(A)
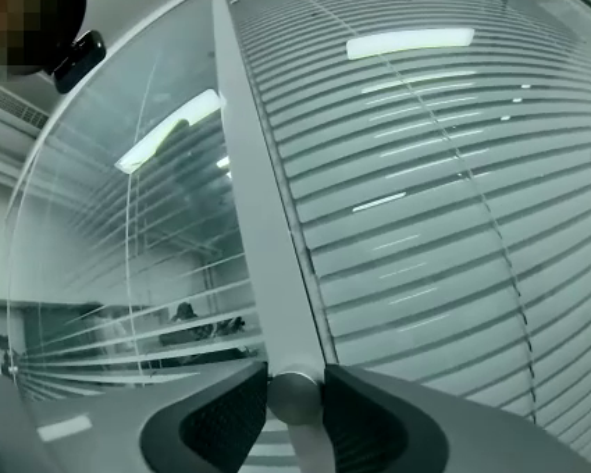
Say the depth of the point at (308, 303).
4.4 inches.
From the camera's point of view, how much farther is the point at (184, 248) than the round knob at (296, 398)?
3.7 inches.
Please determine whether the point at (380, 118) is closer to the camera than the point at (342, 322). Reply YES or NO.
NO.
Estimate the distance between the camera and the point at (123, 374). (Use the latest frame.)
6.8 inches.
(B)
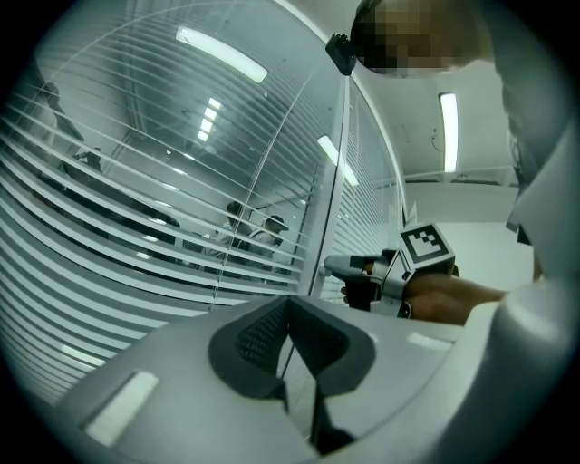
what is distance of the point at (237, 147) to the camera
7.0 inches.
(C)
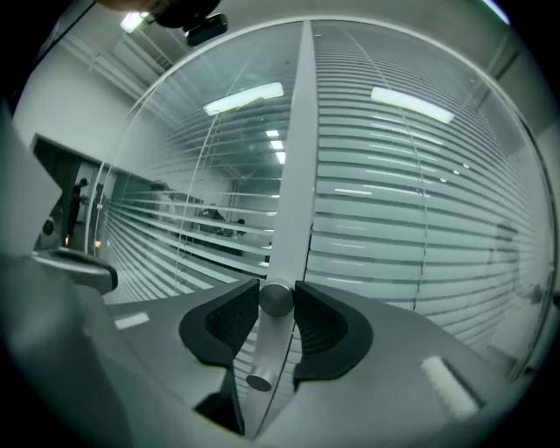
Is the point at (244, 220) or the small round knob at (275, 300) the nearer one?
The small round knob at (275, 300).
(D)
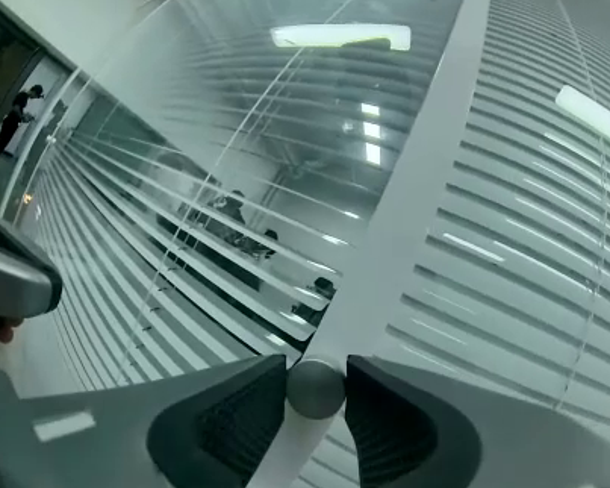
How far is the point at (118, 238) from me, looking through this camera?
9.6 inches.
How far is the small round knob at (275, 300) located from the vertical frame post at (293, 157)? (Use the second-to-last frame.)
5.6 inches.
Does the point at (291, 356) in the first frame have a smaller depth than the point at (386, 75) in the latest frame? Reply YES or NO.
YES.
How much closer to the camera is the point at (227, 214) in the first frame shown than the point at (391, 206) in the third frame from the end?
30.0 inches.
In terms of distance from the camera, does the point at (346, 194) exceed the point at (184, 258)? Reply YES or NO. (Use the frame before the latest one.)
NO.
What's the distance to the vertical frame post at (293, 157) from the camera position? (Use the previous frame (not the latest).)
5.1 inches.
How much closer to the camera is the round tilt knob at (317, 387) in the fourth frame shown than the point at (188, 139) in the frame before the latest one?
4.7 inches.
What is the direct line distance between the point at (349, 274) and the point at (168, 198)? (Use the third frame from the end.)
10.2 inches.
